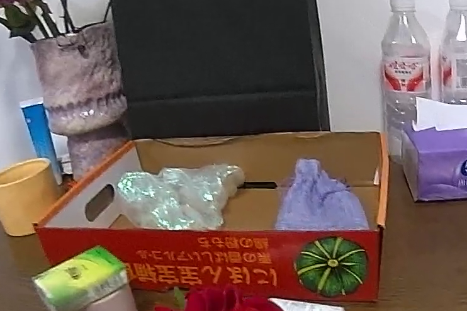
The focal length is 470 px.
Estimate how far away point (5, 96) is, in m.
0.806
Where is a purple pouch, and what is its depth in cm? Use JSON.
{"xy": [320, 196], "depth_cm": 50.2}
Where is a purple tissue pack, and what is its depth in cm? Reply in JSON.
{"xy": [461, 162], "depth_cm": 47.7}
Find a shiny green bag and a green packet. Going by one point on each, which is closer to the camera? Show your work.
Shiny green bag: pixel (178, 196), depth: about 50.9 cm
Green packet: pixel (80, 279), depth: about 34.3 cm
Depths: 34.3 < 50.9
Answer: green packet
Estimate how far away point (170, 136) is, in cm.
61.2
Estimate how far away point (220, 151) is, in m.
0.595
